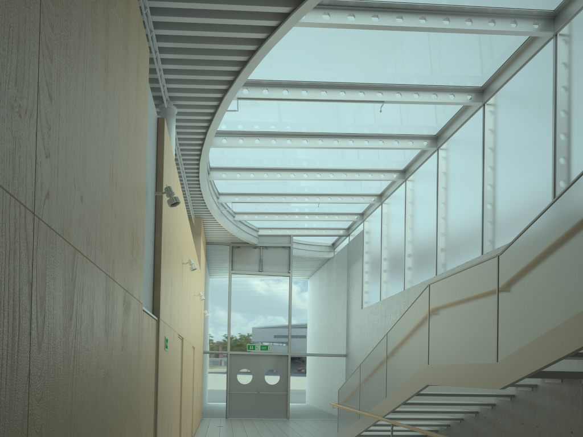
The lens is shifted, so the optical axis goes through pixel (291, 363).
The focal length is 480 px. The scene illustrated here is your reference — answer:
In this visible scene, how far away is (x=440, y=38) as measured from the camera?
646cm

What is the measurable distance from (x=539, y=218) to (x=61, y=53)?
3537 millimetres

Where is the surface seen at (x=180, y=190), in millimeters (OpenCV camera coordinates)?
(-1557, -2424, 6802)

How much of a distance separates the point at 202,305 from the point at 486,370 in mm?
10550

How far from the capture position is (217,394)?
15.6 m

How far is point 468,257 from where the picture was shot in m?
8.23

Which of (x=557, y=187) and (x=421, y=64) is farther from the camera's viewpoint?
(x=421, y=64)

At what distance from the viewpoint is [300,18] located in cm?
516

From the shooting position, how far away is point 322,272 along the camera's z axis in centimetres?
1612

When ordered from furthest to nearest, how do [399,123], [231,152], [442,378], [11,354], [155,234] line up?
1. [231,152]
2. [399,123]
3. [442,378]
4. [155,234]
5. [11,354]

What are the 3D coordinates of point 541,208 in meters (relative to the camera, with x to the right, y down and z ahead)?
(3.28, -2.03, 6.35)

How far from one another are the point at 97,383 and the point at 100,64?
163cm

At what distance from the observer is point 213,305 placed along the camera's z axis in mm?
15609

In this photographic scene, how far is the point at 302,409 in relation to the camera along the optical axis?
628 inches

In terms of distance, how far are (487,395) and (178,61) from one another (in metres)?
5.88

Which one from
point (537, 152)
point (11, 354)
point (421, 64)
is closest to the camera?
point (11, 354)

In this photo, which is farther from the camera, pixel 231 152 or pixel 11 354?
pixel 231 152

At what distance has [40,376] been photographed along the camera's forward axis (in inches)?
68.8

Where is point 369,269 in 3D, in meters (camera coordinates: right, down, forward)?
(2.23, -2.68, 13.90)

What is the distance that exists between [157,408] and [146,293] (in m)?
1.19

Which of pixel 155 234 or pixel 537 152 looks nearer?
pixel 155 234

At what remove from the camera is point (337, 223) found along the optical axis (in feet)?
51.1

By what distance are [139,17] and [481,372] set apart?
410cm
